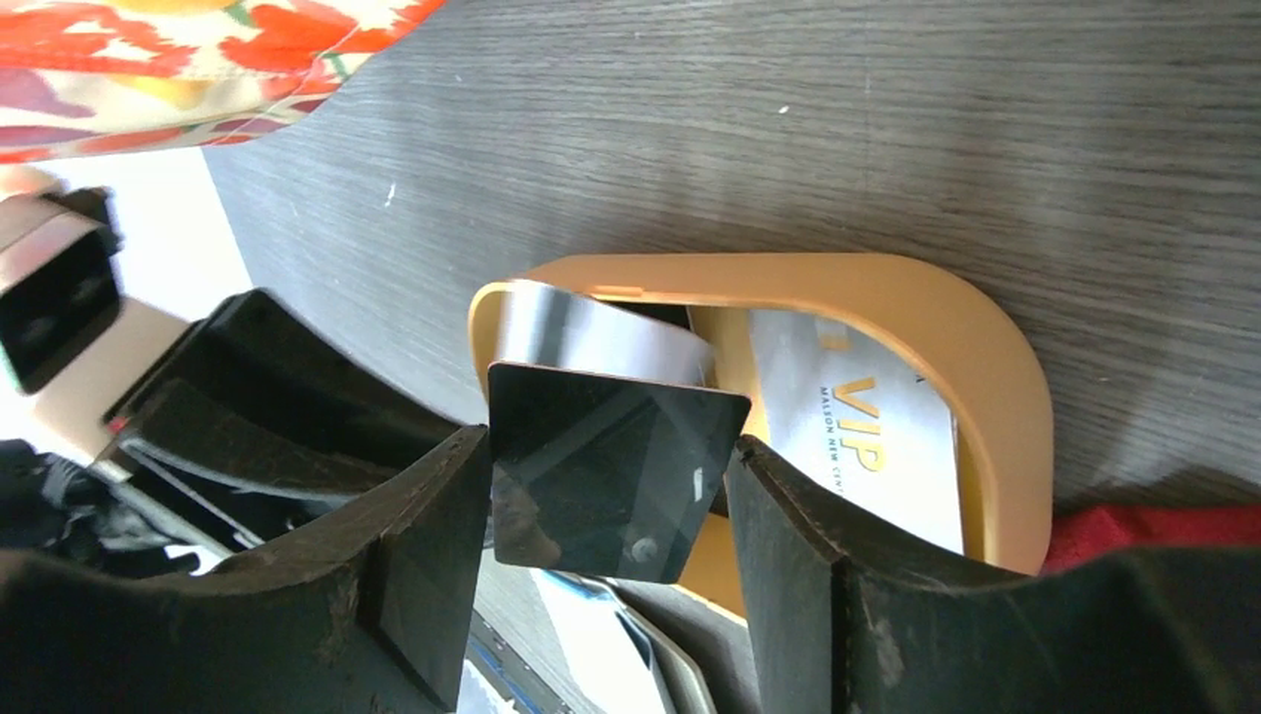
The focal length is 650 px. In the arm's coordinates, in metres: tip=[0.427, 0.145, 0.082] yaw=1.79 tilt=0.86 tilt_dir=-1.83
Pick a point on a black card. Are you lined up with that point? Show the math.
Black card: at (610, 445)
Spot straight below the gripper: (610, 442)
Offset right in the image: about 0.004 m
Offset up in the image: about 0.005 m
Image right, in the arm's axes = (cos(yaw), sin(yaw)) = (cos(1.79), sin(1.79)) = (-0.217, 0.976)
Image up, in the arm's axes = (-sin(yaw), cos(yaw)) = (-0.976, -0.217)
Move = offset right * image right + offset up * image up = 0.004 * (-0.217, 0.976) + 0.005 * (-0.976, -0.217) = (-0.006, 0.003) m
Target = tip + move = (0.427, 0.145) + (-0.006, 0.003) = (0.421, 0.148) m
Length of the move = sqrt((-0.006)^2 + 0.003^2) = 0.007 m
Lined up (within 0.02 m)? 0.007 < 0.02, so yes
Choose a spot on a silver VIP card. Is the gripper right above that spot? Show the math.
Silver VIP card: at (860, 420)
Spot straight below the gripper: (610, 442)
Offset right in the image: about 0.033 m
Offset up in the image: about -0.003 m
Image right, in the arm's axes = (cos(yaw), sin(yaw)) = (cos(1.79), sin(1.79)) = (-0.217, 0.976)
Image up, in the arm's axes = (-sin(yaw), cos(yaw)) = (-0.976, -0.217)
Move = offset right * image right + offset up * image up = 0.033 * (-0.217, 0.976) + (-0.003) * (-0.976, -0.217) = (-0.004, 0.033) m
Target = tip + move = (0.427, 0.145) + (-0.004, 0.033) = (0.423, 0.178) m
Length of the move = sqrt((-0.004)^2 + 0.033^2) = 0.033 m
Lined up (within 0.02 m)? 0.033 >= 0.02, so no
